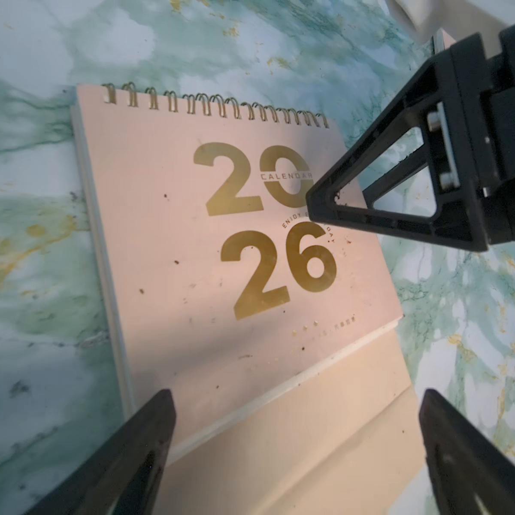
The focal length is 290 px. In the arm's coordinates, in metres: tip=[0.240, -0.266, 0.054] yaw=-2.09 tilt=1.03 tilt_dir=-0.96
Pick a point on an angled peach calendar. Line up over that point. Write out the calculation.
Angled peach calendar: pixel (245, 294)
Going straight down, the gripper lands at: (247, 399)
Offset right in the picture: about -0.005 m
Offset up in the picture: about 0.041 m
Picture right, in the arm's axes = (cos(yaw), sin(yaw)) = (cos(-2.09), sin(-2.09)) = (-0.496, -0.868)
Picture up, in the arm's axes = (-sin(yaw), cos(yaw)) = (0.868, -0.496)
Move = offset right * picture right + offset up * picture up = -0.005 * (-0.496, -0.868) + 0.041 * (0.868, -0.496) = (0.038, -0.016) m
Target = tip + move = (0.240, -0.266) + (0.038, -0.016) = (0.278, -0.282) m
Length of the move = sqrt(0.038^2 + (-0.016)^2) = 0.041 m
Lined up to begin with (within 0.02 m)? 0.041 >= 0.02, so no
